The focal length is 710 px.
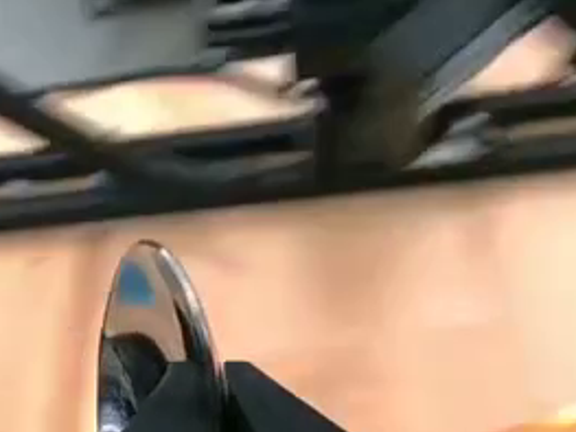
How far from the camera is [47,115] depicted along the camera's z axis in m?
0.461

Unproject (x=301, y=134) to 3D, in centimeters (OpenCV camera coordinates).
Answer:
(0.7, -5.9, 54.7)

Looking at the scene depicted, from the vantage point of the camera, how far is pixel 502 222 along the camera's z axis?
0.494m

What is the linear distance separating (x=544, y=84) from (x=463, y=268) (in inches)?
7.38

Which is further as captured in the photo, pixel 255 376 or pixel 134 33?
pixel 134 33

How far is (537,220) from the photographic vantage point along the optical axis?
1.622 ft

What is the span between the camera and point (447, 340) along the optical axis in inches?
16.69

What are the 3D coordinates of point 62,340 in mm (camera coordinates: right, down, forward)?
(-143, 79, 432)

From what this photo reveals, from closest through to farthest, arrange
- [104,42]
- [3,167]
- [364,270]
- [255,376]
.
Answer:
[255,376] < [364,270] < [3,167] < [104,42]

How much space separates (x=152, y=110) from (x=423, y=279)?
279 mm

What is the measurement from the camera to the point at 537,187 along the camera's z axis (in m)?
0.518

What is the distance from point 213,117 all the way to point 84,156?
13.9 cm

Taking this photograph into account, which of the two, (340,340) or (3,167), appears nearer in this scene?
(340,340)

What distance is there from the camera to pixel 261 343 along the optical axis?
42.6 cm

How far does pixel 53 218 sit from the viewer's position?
50.8 cm

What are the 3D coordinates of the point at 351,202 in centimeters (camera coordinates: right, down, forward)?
(4.1, -0.8, 51.7)

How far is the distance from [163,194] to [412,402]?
224 millimetres

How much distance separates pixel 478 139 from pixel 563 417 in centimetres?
21.1

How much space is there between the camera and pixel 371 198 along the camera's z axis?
518mm

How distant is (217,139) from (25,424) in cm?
26.1

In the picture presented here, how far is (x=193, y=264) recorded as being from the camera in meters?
0.478

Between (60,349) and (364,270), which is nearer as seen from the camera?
(60,349)

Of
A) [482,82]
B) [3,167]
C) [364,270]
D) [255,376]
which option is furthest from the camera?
[482,82]
